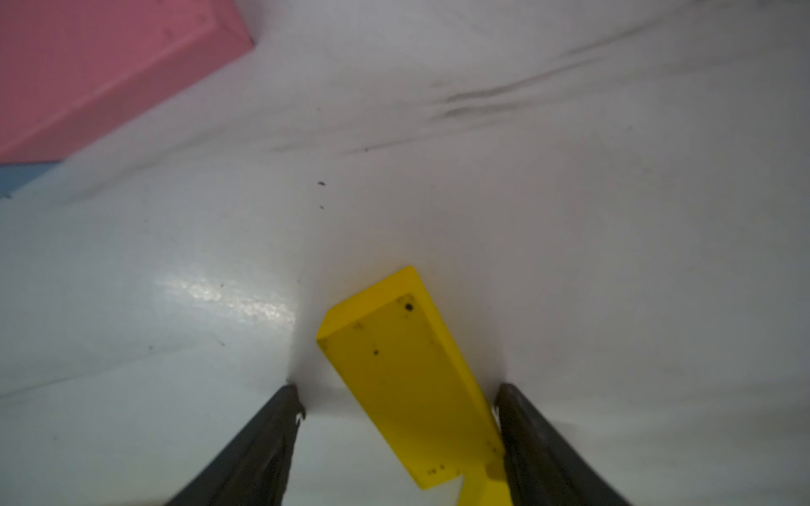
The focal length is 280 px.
**Question:** If the yellow block at (386, 343) slid steadily leftward across the picture while the pink block at (94, 58) stayed put, would their side-to-side gap shrink at first?
A) yes
B) no
**Answer:** A

**Question:** If you numbered the pink block at (94, 58) and the yellow block at (386, 343) from left to right, which would get number 1: the yellow block at (386, 343) or the pink block at (94, 58)?
A) the pink block
B) the yellow block
**Answer:** A

**Question:** Sweeping upward from the bottom border of the picture, would the yellow block at (386, 343) be reached after the pink block at (94, 58)?
A) no
B) yes
**Answer:** A

**Question:** Reading the picture upward from its lower edge, which comes last, the yellow block at (386, 343) or the pink block at (94, 58)?
A) the yellow block
B) the pink block
**Answer:** B

